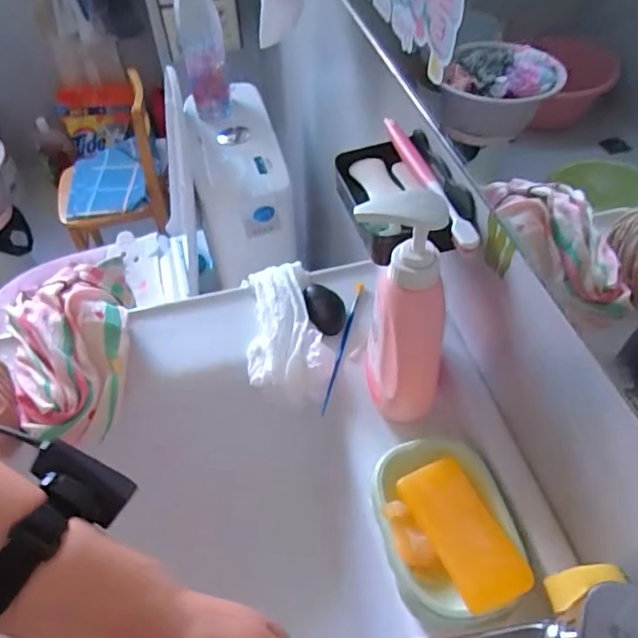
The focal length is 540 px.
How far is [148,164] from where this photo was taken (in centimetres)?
157.2

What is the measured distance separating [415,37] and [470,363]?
338 mm

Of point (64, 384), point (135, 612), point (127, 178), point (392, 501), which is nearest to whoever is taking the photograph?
point (135, 612)

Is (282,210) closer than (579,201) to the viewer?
No

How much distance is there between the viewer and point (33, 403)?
456 mm

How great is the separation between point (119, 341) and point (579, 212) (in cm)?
48.8

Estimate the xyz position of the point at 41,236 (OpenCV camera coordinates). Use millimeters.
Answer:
(-1038, -308, 1924)

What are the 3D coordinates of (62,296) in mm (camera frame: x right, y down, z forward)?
(-253, -22, 509)

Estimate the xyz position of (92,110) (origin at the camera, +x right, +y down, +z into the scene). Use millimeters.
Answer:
(-902, -824, 2067)

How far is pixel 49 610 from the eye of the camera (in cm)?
29.9

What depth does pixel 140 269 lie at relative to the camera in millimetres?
1276

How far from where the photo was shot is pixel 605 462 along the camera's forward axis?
390 mm

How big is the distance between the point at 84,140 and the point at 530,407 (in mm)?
2163

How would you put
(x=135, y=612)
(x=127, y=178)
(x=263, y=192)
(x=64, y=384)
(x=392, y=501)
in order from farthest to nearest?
(x=127, y=178)
(x=263, y=192)
(x=64, y=384)
(x=392, y=501)
(x=135, y=612)

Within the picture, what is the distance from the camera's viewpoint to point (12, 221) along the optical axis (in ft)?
5.69

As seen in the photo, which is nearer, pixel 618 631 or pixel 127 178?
pixel 618 631

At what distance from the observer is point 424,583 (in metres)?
0.39

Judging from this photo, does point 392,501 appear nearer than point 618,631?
No

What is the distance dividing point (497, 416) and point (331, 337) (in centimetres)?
17.2

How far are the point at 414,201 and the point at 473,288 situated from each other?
0.14 metres

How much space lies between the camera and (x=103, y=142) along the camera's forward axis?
213.5 cm

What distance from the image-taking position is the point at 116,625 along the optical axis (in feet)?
1.00

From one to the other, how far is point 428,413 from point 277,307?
178mm
